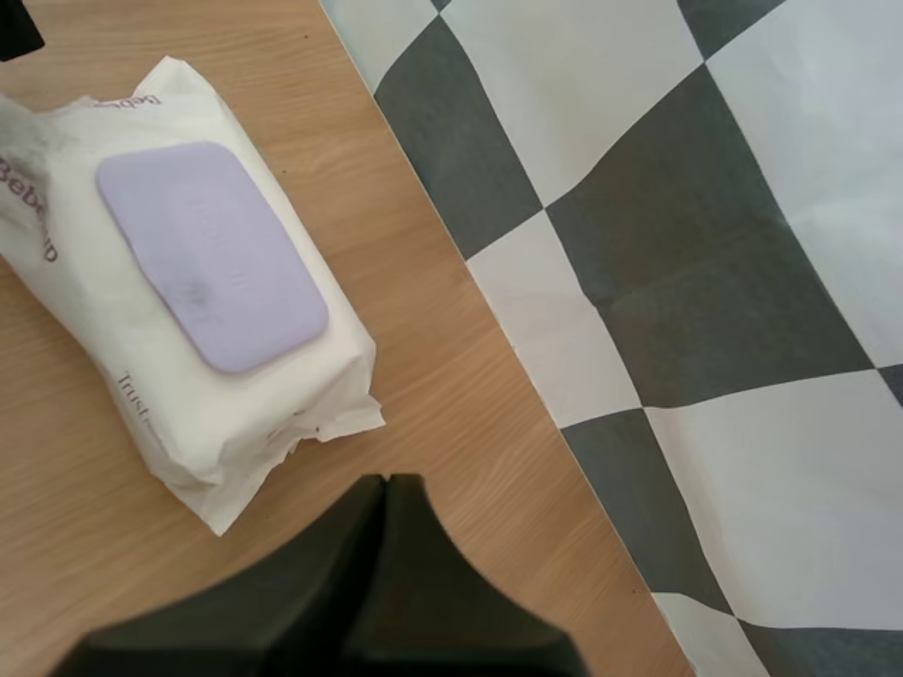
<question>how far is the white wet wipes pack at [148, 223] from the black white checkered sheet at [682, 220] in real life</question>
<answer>About 25.8cm, straight-line.</answer>
